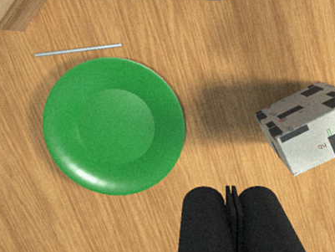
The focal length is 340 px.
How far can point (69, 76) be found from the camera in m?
0.326

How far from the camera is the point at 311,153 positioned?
9.69 inches

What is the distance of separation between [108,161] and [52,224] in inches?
3.97

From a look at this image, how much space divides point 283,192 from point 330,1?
196 millimetres

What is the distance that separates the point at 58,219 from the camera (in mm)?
380

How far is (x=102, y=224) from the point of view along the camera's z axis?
0.377 m

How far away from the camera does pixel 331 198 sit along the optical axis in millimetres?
351

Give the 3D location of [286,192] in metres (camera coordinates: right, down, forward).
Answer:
(0.128, 0.073, 0.353)

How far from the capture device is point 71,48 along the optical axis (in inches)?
13.17

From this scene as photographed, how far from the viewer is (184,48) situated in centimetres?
32.6

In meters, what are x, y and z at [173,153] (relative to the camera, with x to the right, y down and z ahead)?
(0.006, 0.028, 0.337)

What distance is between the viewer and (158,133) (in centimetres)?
34.1
